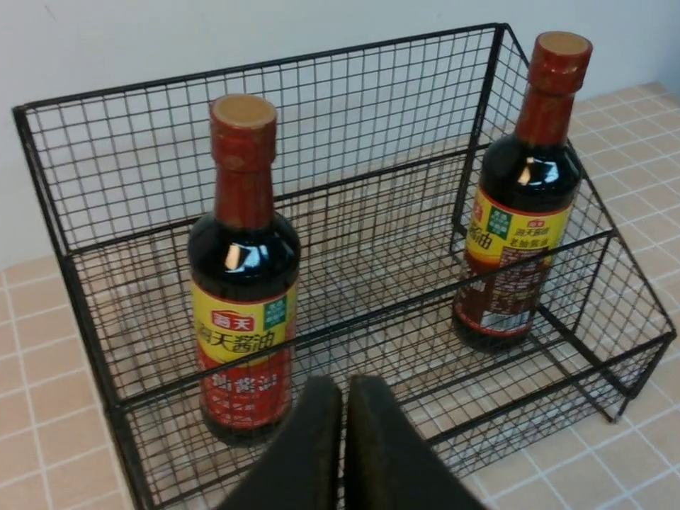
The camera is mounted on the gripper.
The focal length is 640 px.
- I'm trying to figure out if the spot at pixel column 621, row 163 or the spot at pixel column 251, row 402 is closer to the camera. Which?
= spot at pixel column 251, row 402
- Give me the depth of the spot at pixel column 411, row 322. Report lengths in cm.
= 59.3
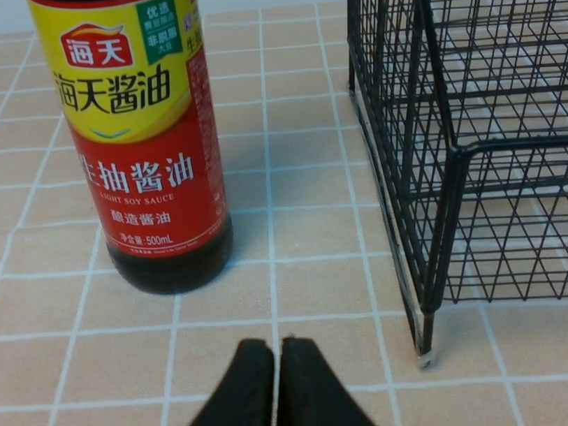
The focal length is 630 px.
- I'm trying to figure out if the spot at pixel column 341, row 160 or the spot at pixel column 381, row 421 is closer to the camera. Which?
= spot at pixel column 381, row 421
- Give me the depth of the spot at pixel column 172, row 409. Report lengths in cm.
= 26.5
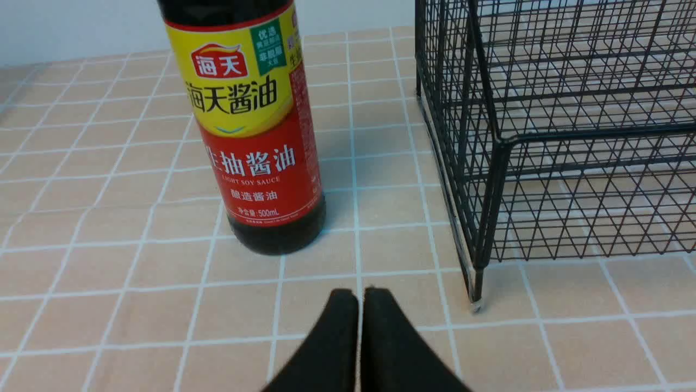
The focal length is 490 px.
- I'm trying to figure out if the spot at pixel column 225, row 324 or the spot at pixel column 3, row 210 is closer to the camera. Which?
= spot at pixel column 225, row 324
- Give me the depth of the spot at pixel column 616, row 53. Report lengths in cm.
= 46.7
